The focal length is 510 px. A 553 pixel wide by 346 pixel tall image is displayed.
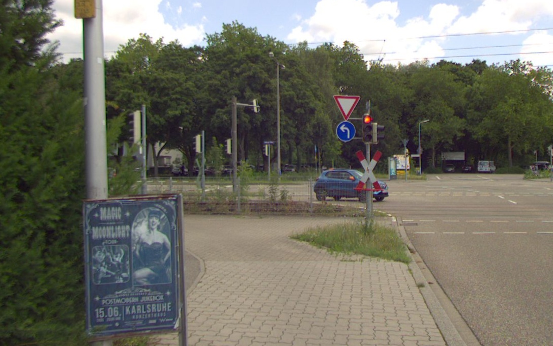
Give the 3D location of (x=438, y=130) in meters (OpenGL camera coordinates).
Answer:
(24.91, 6.32, -76.28)

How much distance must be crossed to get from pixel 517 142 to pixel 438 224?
72157 millimetres

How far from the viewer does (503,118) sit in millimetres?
73197

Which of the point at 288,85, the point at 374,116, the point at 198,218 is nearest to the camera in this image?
the point at 198,218

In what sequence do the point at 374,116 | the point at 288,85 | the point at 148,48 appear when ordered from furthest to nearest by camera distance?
the point at 148,48, the point at 374,116, the point at 288,85

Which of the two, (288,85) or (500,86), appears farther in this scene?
(500,86)

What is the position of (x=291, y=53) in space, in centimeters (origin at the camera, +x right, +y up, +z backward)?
(188, 1376, -5996)

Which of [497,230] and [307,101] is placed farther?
[307,101]

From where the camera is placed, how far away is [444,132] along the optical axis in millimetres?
76643

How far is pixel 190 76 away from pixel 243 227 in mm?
47548

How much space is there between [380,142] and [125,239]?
6025 cm

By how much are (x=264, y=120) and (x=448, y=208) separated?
35.9m

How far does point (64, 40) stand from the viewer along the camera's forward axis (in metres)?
3.86

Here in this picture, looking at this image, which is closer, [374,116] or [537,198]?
[537,198]

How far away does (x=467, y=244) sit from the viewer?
32.3 feet

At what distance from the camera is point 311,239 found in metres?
10.4

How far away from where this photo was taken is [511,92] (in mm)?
73420

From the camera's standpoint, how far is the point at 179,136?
57155 millimetres

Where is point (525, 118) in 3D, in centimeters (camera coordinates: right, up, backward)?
(3581, 758, -7063)

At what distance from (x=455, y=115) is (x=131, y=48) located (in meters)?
50.5

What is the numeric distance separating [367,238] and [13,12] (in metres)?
7.04

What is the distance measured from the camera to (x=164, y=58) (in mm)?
60431

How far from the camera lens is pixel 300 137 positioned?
58702 millimetres
